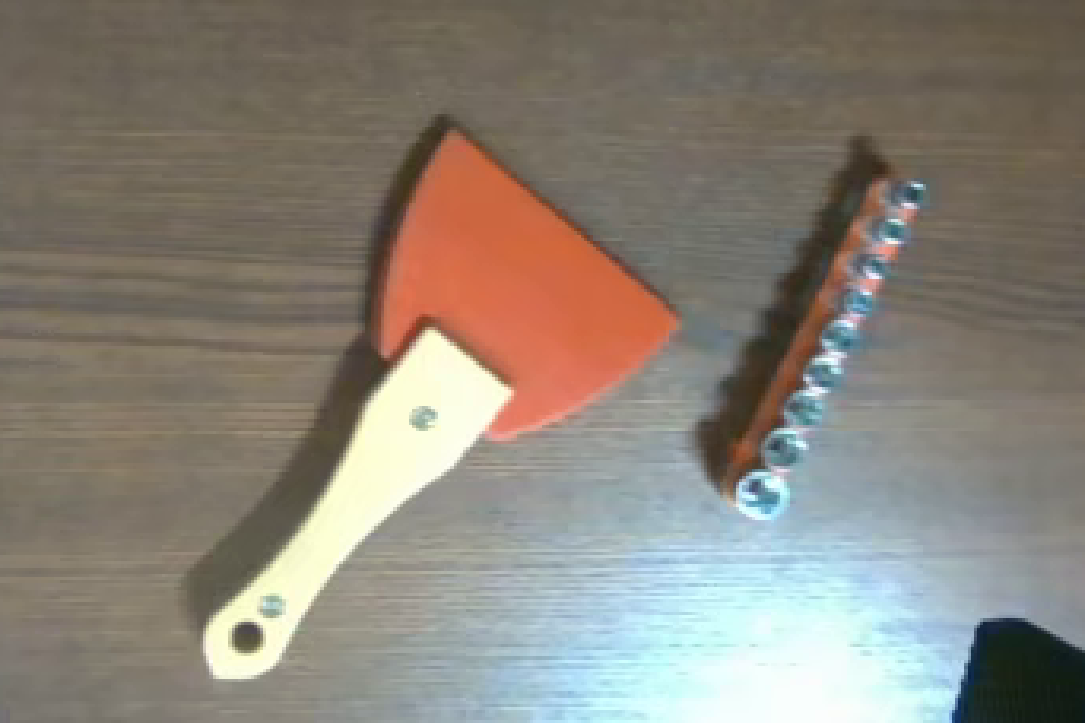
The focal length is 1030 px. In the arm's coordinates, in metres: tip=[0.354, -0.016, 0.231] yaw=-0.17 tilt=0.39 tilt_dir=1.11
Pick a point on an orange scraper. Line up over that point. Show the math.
Orange scraper: at (518, 321)
Spot straight below the gripper: (374, 356)
Offset right in the image ≈ 0.046 m
Offset up in the image ≈ 0.012 m
Image right, in the arm's axes = (cos(yaw), sin(yaw)) = (cos(-0.17), sin(-0.17)) = (0.986, -0.169)
Image up, in the arm's axes = (-sin(yaw), cos(yaw)) = (0.169, 0.986)
Move = offset right × image right + offset up × image up = 0.046 × (0.986, -0.169) + 0.012 × (0.169, 0.986) = (0.047, 0.004) m
New position = tip + move = (0.354, -0.016) + (0.047, 0.004) = (0.401, -0.012) m
Distance to move = √(0.047² + 0.004²) = 0.047 m
Lined up before moving (within 0.02 m)? 0.047 ≥ 0.02, so no
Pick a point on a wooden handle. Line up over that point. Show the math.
Wooden handle: at (436, 404)
Spot straight below the gripper: (374, 356)
Offset right in the image ≈ 0.019 m
Offset up in the image ≈ -0.014 m
Image right, in the arm's axes = (cos(yaw), sin(yaw)) = (cos(-0.17), sin(-0.17)) = (0.986, -0.169)
Image up, in the arm's axes = (-sin(yaw), cos(yaw)) = (0.169, 0.986)
Move = offset right × image right + offset up × image up = 0.019 × (0.986, -0.169) + (-0.014) × (0.169, 0.986) = (0.016, -0.017) m
New position = tip + move = (0.354, -0.016) + (0.016, -0.017) = (0.370, -0.033) m
Distance to move = √(0.016² + (-0.017)²) = 0.023 m
Lined up before moving (within 0.02 m)? 0.023 ≥ 0.02, so no
